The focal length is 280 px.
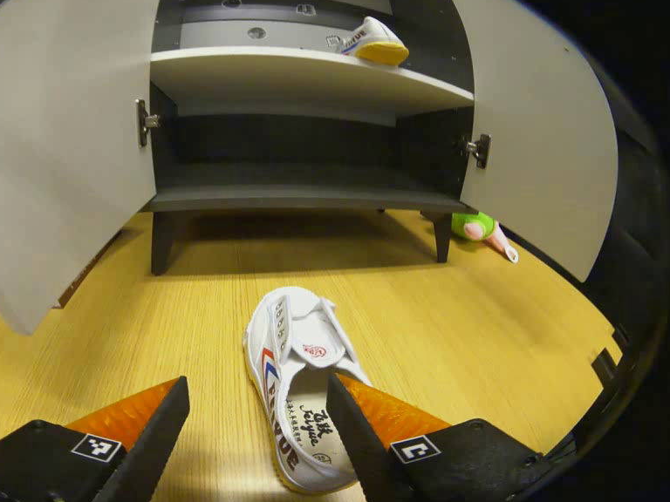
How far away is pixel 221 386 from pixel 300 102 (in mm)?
532

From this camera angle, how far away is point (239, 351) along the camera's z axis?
0.786ft

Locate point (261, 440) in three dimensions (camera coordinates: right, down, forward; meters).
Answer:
(-0.046, 0.165, 0.161)

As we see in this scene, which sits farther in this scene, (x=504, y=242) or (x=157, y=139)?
(x=504, y=242)

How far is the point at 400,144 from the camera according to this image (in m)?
0.569

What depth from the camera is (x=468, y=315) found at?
334mm

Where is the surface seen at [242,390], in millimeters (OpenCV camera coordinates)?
(-73, 136, 201)

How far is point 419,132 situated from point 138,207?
1.675 ft

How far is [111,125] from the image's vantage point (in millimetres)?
151

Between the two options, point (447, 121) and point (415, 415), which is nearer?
point (415, 415)

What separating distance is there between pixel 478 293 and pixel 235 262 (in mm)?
368

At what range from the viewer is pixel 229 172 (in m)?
0.404

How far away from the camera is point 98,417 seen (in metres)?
0.063

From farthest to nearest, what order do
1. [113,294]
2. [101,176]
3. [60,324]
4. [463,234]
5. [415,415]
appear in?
[463,234] > [113,294] > [60,324] > [101,176] > [415,415]

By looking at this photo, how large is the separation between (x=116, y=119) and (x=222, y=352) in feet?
0.881

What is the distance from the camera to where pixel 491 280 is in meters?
0.426

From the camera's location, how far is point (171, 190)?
11.71 inches
